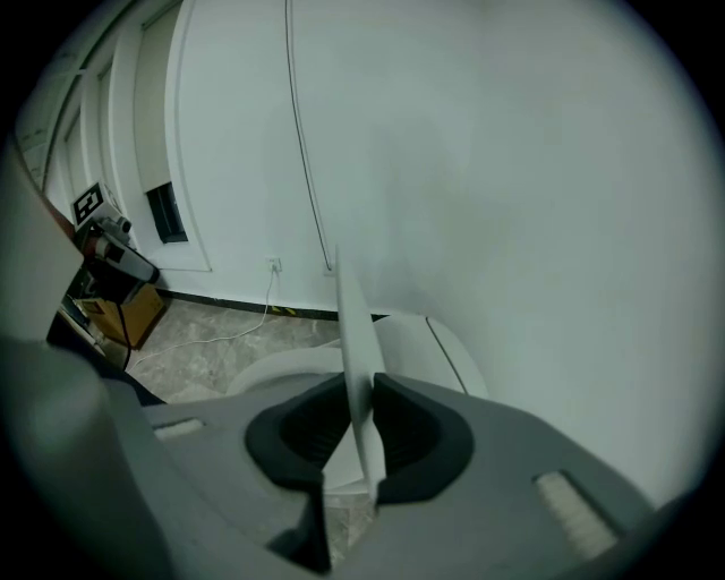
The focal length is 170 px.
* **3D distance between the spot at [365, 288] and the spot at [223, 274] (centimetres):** 99.5
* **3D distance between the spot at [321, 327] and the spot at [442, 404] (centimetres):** 115.2
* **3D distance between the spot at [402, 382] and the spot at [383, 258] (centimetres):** 87.6
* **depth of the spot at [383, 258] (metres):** 0.935
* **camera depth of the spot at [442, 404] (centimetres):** 6.3
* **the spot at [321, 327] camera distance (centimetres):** 114.6
